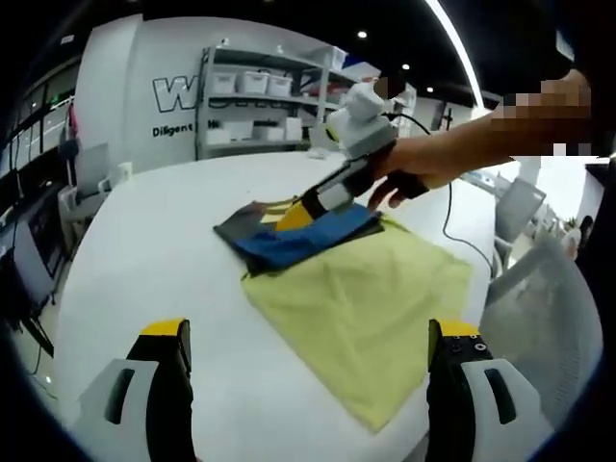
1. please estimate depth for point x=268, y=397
about 0.4 ft
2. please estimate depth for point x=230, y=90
about 5.4 ft
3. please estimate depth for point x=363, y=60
about 9.8 ft
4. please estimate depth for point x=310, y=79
about 8.7 ft
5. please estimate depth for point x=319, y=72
about 7.6 ft
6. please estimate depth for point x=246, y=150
about 8.4 ft
